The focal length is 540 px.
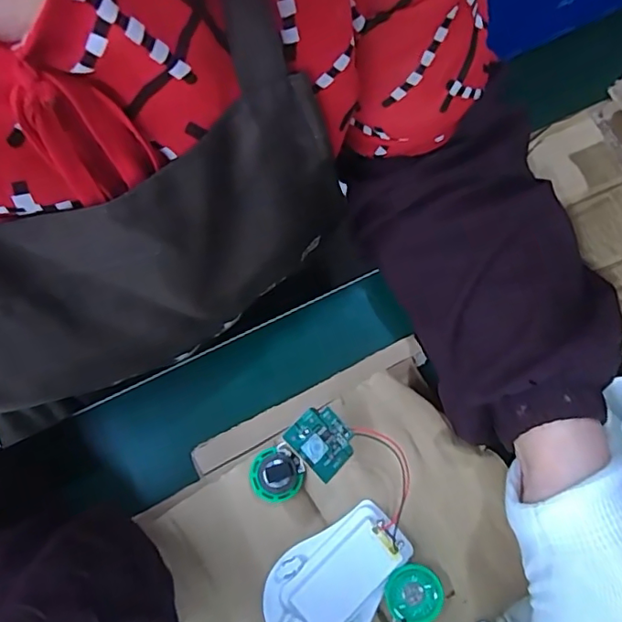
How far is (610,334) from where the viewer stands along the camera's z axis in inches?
10.65

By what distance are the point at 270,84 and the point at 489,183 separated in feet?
0.441

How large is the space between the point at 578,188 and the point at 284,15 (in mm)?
228

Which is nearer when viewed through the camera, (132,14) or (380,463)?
(132,14)

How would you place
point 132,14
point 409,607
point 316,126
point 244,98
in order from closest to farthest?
point 132,14
point 244,98
point 316,126
point 409,607

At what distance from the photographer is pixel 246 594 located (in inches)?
10.87

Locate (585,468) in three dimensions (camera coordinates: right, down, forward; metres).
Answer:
(0.121, 0.069, 0.235)

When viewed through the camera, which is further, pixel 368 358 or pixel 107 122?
pixel 368 358

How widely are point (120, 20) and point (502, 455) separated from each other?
26.9 centimetres

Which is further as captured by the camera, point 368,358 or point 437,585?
point 368,358

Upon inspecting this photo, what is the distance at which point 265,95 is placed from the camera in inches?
8.74

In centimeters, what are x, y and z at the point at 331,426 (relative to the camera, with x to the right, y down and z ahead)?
(1.0, 5.8, 27.0)

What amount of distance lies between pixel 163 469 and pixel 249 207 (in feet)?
0.561

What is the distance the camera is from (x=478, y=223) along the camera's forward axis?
28.2cm

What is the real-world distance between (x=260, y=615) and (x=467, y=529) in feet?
0.382

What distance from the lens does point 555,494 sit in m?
0.232

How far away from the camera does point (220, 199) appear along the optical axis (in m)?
0.240

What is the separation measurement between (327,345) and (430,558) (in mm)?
138

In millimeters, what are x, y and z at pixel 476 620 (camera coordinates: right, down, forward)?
(84, 158, 273)

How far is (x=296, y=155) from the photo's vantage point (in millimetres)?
252

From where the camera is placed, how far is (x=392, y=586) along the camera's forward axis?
273 millimetres

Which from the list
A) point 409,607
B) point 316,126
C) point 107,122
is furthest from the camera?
point 409,607

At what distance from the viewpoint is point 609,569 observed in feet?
0.715
